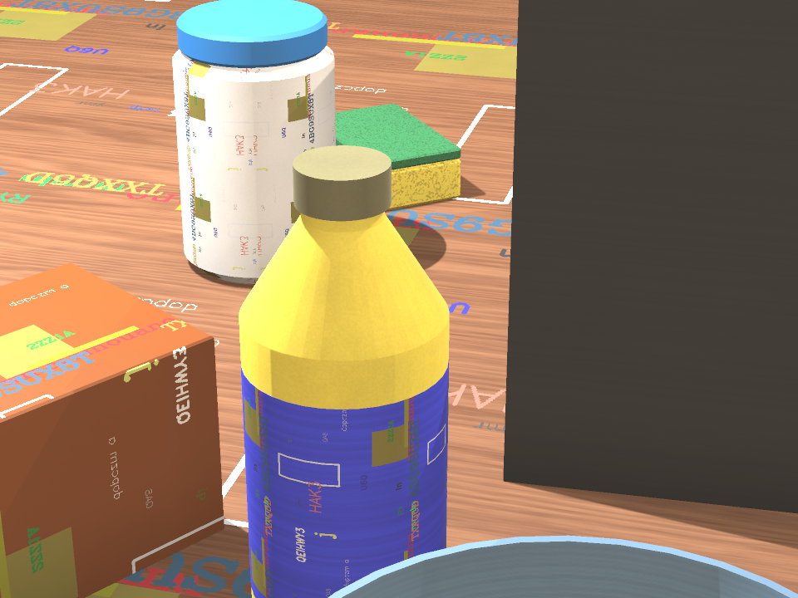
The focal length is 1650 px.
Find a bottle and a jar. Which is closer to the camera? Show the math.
Bottle: pixel (342, 389), depth ≈ 49.6 cm
Jar: pixel (247, 125), depth ≈ 77.3 cm
Compare the depths: 49.6 < 77.3
Closer: bottle
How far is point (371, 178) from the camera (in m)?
0.49
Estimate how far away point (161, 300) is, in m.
0.80
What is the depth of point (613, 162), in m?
0.58
